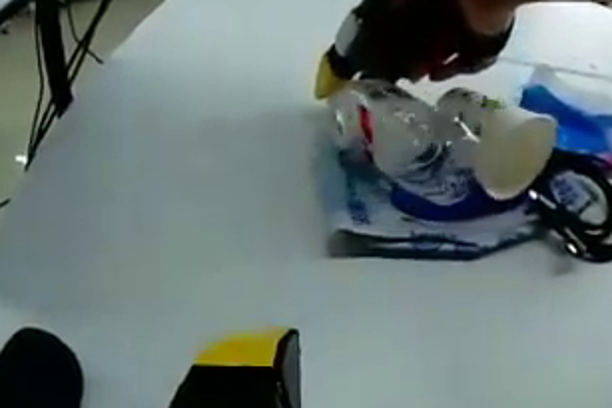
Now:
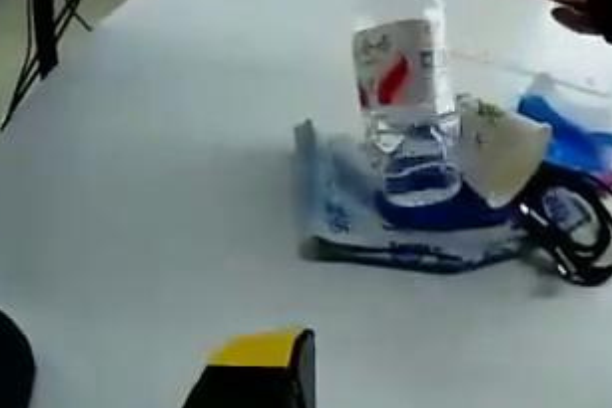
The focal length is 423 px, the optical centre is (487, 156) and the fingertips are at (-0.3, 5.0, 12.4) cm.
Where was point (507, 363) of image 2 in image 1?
[520, 342]
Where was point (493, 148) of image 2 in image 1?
[496, 142]
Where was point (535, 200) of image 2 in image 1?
[544, 185]
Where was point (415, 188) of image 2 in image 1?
[430, 181]
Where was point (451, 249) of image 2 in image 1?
[467, 237]
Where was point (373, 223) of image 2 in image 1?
[393, 217]
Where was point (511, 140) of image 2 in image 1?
[515, 129]
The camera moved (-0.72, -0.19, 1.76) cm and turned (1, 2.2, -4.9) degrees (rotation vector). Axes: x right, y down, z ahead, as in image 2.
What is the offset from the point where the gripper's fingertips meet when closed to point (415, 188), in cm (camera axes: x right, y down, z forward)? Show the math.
Same point in image 1: (430, 181)
Lens distortion: small
Without the rotation = (430, 181) rotated by (-1, -2.2, 4.9) degrees = (411, 183)
Disparity in y = 183 - 188 = -5 px, too small to triangulate
Depth by eye ≈ 26.8 cm
Right of the camera = (x - centre x) × depth / focal length = (415 - 487) × 26.8 / 423 = -4.6 cm
Down from the camera = (y - centre y) × depth / focal length = (188 - 156) × 26.8 / 423 = 2.0 cm
Offset = (right, down, depth) - fingertips = (-4.6, 2.0, 26.8) - (-0.3, 5.0, 12.4) = (-4.3, -3.0, 14.4) cm
Would closing now pinch that exact spot? no
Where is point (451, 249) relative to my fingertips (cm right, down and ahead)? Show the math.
Same point in image 1: (467, 237)
Lens distortion: small
Without the rotation = (467, 237) rotated by (-1, -2.2, 4.9) degrees = (443, 242)
Disparity in x = 443 - 451 = -8 px, too small to triangulate
Depth by eye ≈ 27.1 cm
Right of the camera ≈ -2.4 cm
Down from the camera ≈ 6.1 cm
Offset = (right, down, depth) - fingertips = (-2.4, 6.1, 27.1) - (-0.3, 5.0, 12.4) = (-2.1, 1.1, 14.7) cm
Would closing now pinch that exact spot? no
